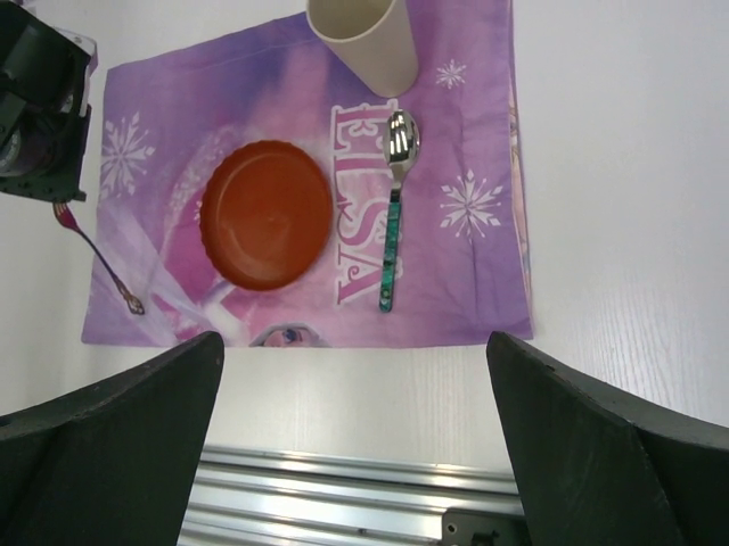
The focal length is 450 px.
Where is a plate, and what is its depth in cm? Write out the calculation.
Pixel: (267, 213)
Opposite edges: (266, 141), (266, 289)
Apparent size = 289 − 141 = 148 px
Actual size ≈ 17.3 cm
Depth = focal length × actual size ÷ apparent size = 450 × 17.3 ÷ 148 = 52.6 cm
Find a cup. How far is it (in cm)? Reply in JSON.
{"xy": [368, 33], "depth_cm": 37.5}
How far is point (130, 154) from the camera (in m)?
0.63
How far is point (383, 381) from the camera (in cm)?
46.4
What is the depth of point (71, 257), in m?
0.65
